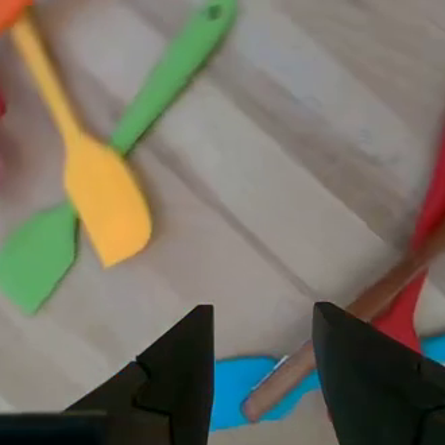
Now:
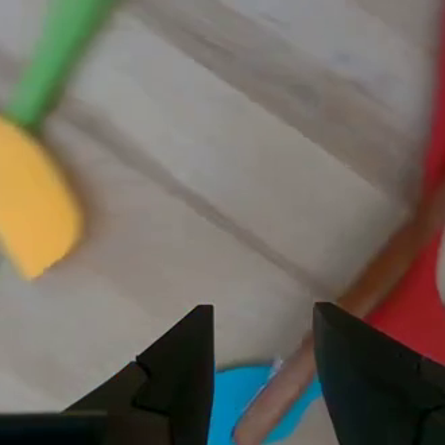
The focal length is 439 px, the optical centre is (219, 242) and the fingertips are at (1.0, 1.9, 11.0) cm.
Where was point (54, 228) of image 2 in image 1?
[129, 233]
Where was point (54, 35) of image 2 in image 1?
[153, 95]
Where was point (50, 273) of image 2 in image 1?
[120, 266]
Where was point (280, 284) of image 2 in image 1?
[293, 299]
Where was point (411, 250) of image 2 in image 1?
[400, 284]
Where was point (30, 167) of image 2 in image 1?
[119, 184]
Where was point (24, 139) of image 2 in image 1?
[119, 163]
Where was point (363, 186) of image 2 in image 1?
[369, 234]
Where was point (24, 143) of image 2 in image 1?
[118, 166]
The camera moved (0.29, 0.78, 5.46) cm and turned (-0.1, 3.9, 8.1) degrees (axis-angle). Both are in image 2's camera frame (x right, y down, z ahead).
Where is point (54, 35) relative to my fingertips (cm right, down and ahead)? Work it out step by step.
Same point in image 1: (153, 95)
Lens distortion: small
With the camera's turn undone = (153, 95) rotated by (0.1, -3.9, -8.1) degrees = (102, 105)
Parallax in y = 105 − 35 = 70 px
Pixels from centre = 105 − 242 = -137 px
Depth = (focal length × move down − pixels from centre × move ahead) / parallax = (439 × 0.78 − (-137) × 5.46) / 70 = (342.42 − (-748.02)) / 70 = 1090.44 / 70 = 15.6 cm
Right of the camera = (x − centre x) × depth / focal length = (54 − 219) × 15.6 / 439 = -5.9 cm
Down from the camera = (y − centre y) × depth / focal length = (35 − 242) × 15.6 / 439 = -7.4 cm
From the fingertips = (right, down, depth) − fingertips = (-5.9, -7.4, 15.6) − (1.0, 1.9, 11.0) = (-6.9, -9.3, 4.6) cm
Is that point where the fingertips would close? no
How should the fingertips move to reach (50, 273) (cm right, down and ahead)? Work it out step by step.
Same point in image 1: (120, 266)
Lens distortion: small
With the camera's turn undone = (120, 266) rotated by (0.1, -3.9, -8.1) degrees = (93, 282)
Parallax in x = 93 − 50 = 43 px
Pixels from centre = 93 − 219 = -126 px
Depth = (focal length × move right − pixels from centre × move ahead) / parallax = (439 × 0.29 − (-126) × 5.46) / 43 = (127.31 − (-687.96)) / 43 = 815.27 / 43 = 19.0 cm
Right of the camera = (x − centre x) × depth / focal length = (50 − 219) × 19.0 / 439 = -7.3 cm
Down from the camera = (y − centre y) × depth / focal length = (273 − 242) × 19.0 / 439 = 1.3 cm
From the fingertips = (right, down, depth) − fingertips = (-7.3, 1.3, 19.0) − (1.0, 1.9, 11.0) = (-8.3, -0.6, 8.0) cm
Is that point where the fingertips would close? no
